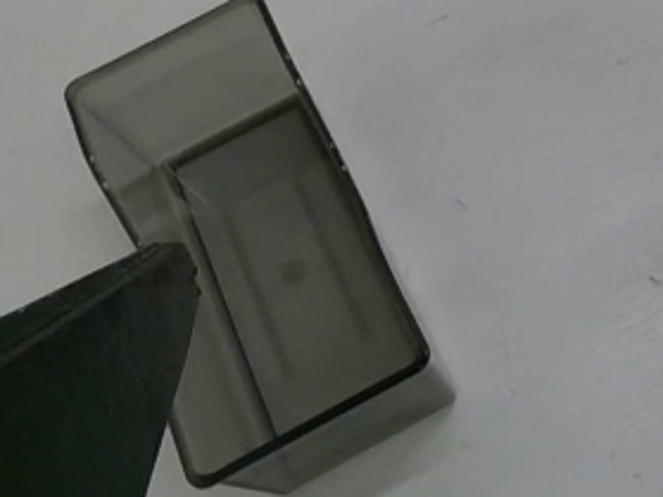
Measure the dark translucent rectangular bin at (260,241) to the spot at (139,441), straight line. Use a full sentence.
The actual distance between the dark translucent rectangular bin at (260,241) and the spot at (139,441) is close to 24 centimeters.
I'm wondering how far the spot at (200,241) is from the spot at (474,331). Use a full sentence.
In the real scene, the spot at (474,331) and the spot at (200,241) are separated by 12 centimeters, point to point.
Say whether the dark translucent rectangular bin at (260,241) is located less than 90 centimeters from the camera that shot this. Yes or no?
Yes.
